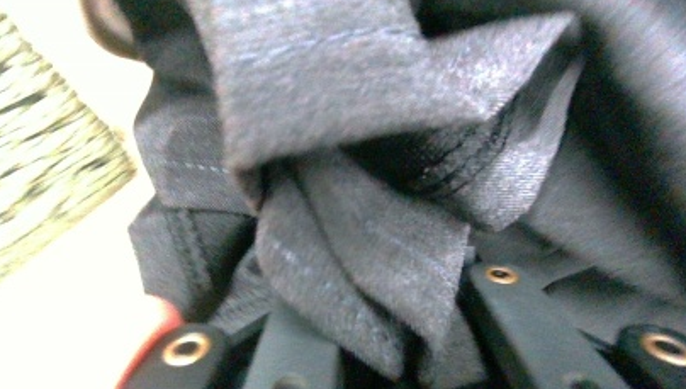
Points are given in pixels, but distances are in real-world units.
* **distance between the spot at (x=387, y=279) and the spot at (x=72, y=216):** 10.5 cm
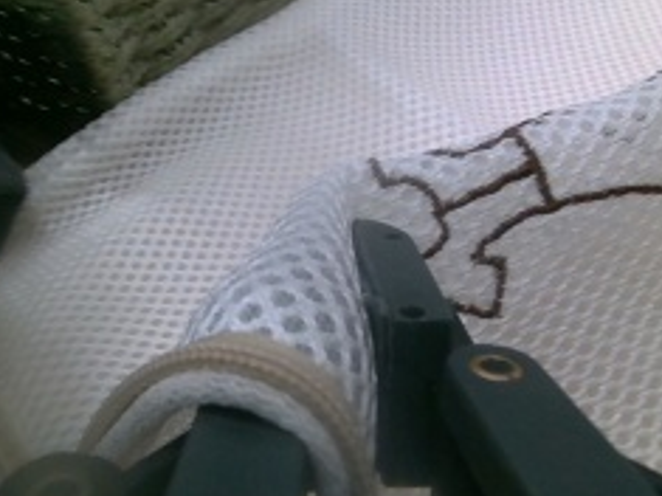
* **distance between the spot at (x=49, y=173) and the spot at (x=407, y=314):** 14.6 cm
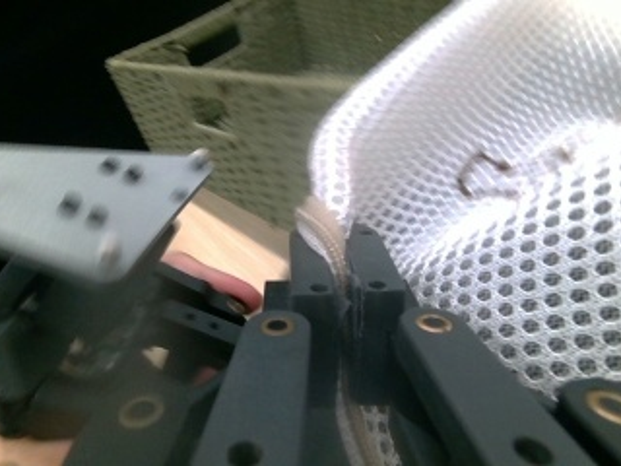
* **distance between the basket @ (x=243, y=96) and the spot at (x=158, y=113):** 17.5 cm
